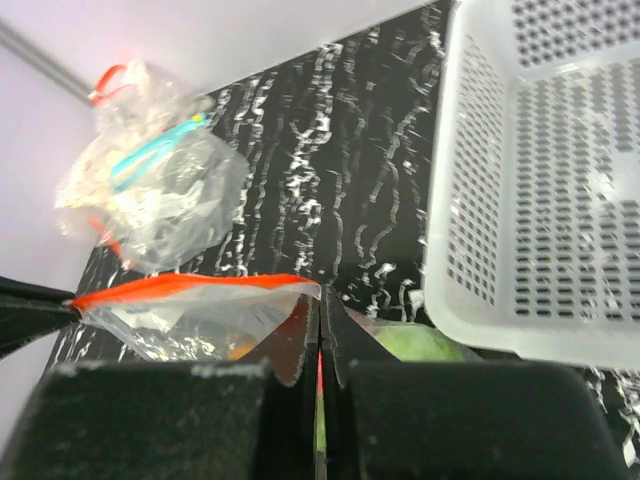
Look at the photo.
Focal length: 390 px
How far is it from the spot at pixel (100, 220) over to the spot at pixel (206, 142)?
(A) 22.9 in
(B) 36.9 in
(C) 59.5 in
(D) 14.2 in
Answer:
(D) 14.2 in
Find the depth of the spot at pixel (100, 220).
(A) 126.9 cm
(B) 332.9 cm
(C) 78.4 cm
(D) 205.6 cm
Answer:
(C) 78.4 cm
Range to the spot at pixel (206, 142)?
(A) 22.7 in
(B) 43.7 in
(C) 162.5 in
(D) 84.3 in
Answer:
(A) 22.7 in
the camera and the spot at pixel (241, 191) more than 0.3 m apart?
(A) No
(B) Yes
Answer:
(B) Yes
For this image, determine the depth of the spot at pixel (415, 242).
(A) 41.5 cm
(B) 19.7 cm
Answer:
(A) 41.5 cm
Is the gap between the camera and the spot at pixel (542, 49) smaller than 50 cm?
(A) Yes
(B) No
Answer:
(A) Yes
